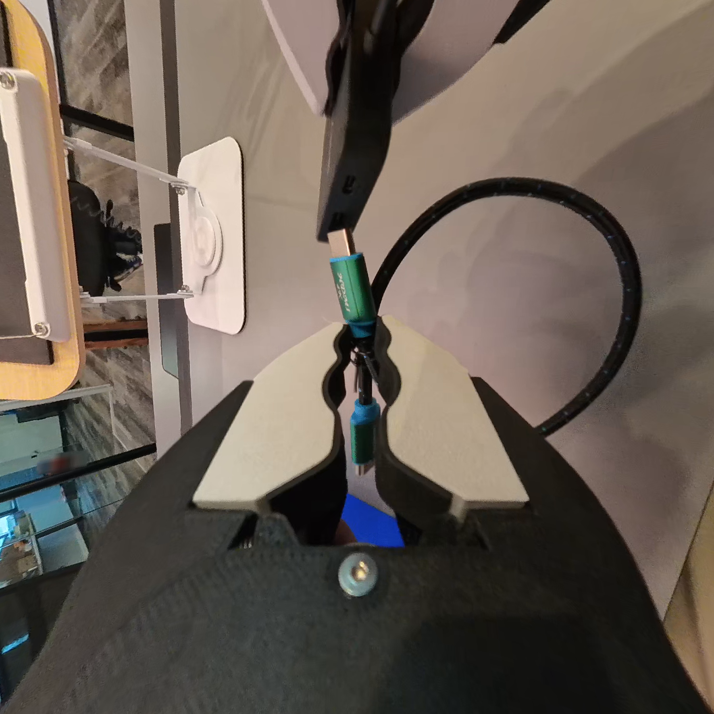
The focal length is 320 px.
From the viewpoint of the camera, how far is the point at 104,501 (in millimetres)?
4454

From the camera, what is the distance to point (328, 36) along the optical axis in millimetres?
90

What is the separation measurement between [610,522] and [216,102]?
0.504 metres

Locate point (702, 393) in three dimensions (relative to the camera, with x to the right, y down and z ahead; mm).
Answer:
(161, 16, 150)

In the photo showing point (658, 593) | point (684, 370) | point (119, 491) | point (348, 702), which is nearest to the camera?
point (348, 702)

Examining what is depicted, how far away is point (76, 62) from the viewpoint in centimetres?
292.9

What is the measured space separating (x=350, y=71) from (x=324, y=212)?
0.128 ft

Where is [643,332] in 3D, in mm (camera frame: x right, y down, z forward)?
(143, -13, 160)

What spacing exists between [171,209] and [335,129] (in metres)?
0.501

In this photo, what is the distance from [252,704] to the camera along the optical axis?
0.039 metres

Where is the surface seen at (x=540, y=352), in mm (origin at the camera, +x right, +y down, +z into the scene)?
(109, -4, 192)

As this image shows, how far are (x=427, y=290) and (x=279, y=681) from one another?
0.727 ft

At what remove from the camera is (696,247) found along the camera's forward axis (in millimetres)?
143

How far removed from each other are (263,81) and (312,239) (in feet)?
0.565

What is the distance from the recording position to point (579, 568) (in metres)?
0.054

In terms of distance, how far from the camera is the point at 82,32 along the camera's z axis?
2.725 m

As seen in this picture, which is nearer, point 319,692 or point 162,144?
point 319,692

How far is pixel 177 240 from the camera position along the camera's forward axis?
0.492 m

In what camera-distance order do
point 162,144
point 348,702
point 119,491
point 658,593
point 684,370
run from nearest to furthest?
point 348,702, point 684,370, point 658,593, point 162,144, point 119,491

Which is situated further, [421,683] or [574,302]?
[574,302]

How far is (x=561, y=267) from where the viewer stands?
0.178 m

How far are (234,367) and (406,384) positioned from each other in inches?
15.28

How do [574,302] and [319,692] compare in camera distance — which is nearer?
[319,692]
